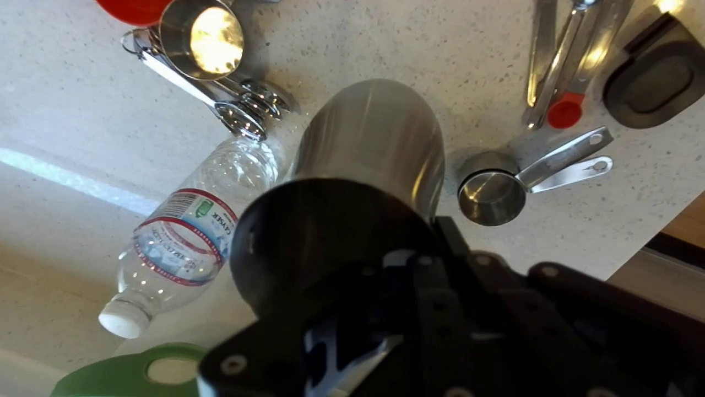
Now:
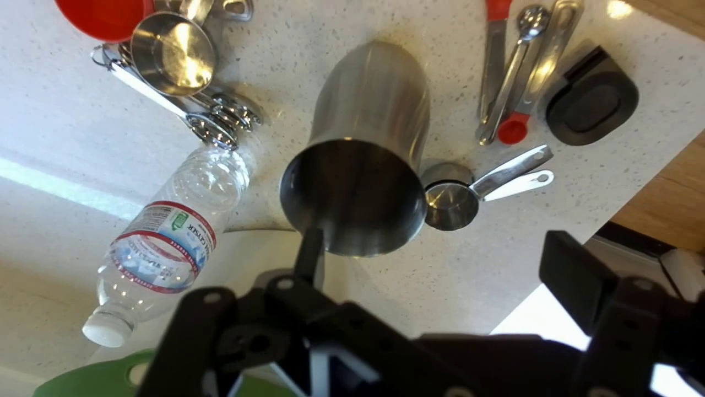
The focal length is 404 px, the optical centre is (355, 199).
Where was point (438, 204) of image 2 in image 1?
[479, 197]
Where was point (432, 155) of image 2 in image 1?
[474, 143]
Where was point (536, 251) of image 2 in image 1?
[588, 252]
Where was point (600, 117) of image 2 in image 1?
[668, 95]
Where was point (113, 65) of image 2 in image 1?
[144, 53]
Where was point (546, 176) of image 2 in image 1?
[604, 164]
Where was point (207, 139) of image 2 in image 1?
[236, 129]
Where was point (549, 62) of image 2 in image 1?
[608, 33]
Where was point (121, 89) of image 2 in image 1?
[151, 78]
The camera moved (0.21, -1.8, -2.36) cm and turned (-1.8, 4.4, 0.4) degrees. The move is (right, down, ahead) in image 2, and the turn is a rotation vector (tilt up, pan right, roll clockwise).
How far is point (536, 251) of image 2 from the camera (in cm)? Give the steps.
Same point in image 1: (588, 252)
Lens distortion: small
With the camera's turn undone = (588, 252) rotated by (1.8, -4.4, -0.4) degrees = (548, 236)
Parallax in y = 236 − 251 = -15 px
Pixels from centre = 236 − 199 = 37 px
Depth = (focal length × move down − pixels from centre × move ahead) / parallax = (404 × (-1.8) − 37 × (-2.36)) / (-15) = (-727.2 − (-87.32)) / (-15) = -639.88 / (-15) = 42.7 cm
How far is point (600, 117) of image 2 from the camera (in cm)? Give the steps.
Same point in image 1: (668, 95)
Lens distortion: small
With the camera's turn undone = (668, 95) rotated by (1.8, -4.4, -0.4) degrees = (623, 85)
Parallax in y = 85 − 117 = -32 px
Pixels from centre = 85 − 199 = -114 px
Depth = (focal length × move down − pixels from centre × move ahead) / parallax = (404 × (-1.8) − (-114) × (-2.36)) / (-32) = (-727.2 − 269.04) / (-32) = -996.24 / (-32) = 31.1 cm
